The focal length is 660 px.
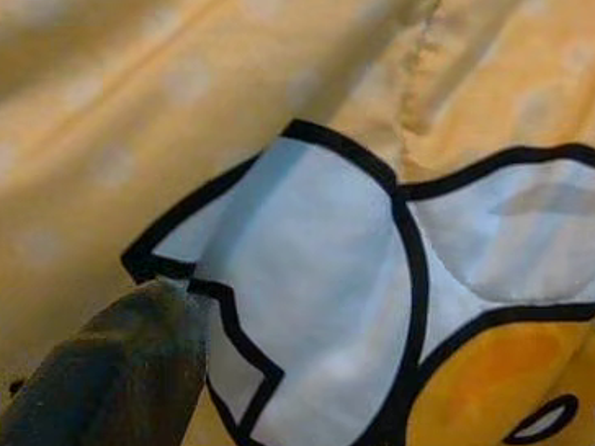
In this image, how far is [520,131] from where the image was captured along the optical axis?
0.180 m

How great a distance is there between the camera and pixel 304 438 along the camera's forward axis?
0.617 ft

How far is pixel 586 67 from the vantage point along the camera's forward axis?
18.5 cm

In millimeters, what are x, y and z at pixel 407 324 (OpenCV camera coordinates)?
(30, 28, 180)

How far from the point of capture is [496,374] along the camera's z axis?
0.613 ft

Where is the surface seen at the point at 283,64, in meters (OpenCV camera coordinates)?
(-0.003, -0.038, 0.165)

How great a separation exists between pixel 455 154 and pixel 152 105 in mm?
78

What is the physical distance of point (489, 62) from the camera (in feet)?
0.593

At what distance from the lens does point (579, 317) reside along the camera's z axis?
18.6 centimetres

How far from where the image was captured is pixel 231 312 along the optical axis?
178 millimetres

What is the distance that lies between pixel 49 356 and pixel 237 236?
0.099 meters

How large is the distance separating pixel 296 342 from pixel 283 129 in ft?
0.186

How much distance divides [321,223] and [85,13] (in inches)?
2.92

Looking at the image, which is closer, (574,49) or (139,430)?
(139,430)

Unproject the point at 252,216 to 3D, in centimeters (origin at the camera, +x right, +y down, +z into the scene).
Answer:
(-1.1, -0.1, 17.2)

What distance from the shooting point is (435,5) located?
17.8cm

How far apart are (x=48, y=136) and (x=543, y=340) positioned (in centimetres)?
14.1

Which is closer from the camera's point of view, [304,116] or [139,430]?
[139,430]

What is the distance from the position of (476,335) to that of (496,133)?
0.186 feet

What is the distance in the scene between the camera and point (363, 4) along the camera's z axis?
17.0 centimetres

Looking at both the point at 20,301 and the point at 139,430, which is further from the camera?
the point at 20,301
